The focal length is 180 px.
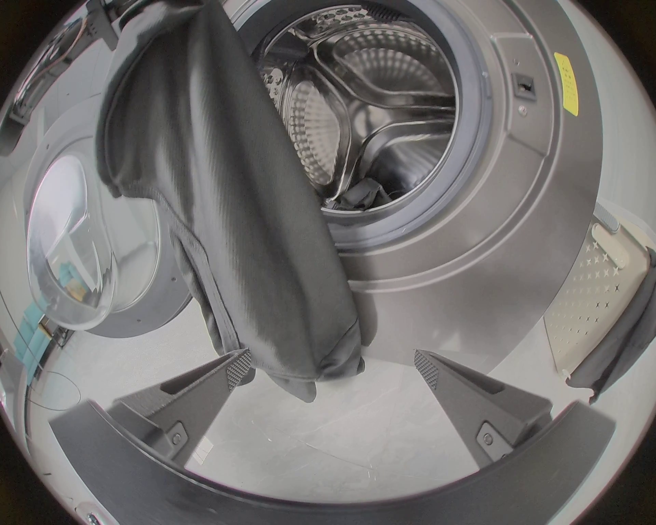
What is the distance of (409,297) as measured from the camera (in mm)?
213

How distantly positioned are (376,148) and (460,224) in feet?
1.019

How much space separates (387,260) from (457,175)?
0.395ft

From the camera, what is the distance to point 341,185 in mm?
464

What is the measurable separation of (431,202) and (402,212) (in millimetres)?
30

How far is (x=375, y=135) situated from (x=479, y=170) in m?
0.307

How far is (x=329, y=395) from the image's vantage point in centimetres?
31.0

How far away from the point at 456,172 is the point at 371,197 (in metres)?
0.149

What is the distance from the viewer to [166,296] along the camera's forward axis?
0.855 ft

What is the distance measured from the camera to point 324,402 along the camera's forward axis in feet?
0.979

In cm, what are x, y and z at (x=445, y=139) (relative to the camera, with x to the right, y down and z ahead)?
(26.2, -27.6, 30.3)

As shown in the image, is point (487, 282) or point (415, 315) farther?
point (415, 315)

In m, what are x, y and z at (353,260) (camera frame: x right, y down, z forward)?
(0.033, -0.003, 0.231)

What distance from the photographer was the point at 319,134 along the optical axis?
1.311ft

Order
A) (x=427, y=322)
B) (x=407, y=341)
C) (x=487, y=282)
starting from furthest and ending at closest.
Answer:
(x=407, y=341) → (x=427, y=322) → (x=487, y=282)

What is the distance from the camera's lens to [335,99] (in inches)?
12.52

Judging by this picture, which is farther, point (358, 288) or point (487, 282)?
point (358, 288)

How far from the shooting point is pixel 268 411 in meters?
0.287

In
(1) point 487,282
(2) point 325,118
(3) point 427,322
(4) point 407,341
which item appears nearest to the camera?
(1) point 487,282

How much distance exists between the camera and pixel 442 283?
7.09 inches

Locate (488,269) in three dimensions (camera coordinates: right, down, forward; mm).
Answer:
(166, 7, 145)

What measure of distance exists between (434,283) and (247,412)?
1.385 ft

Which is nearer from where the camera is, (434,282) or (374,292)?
(434,282)
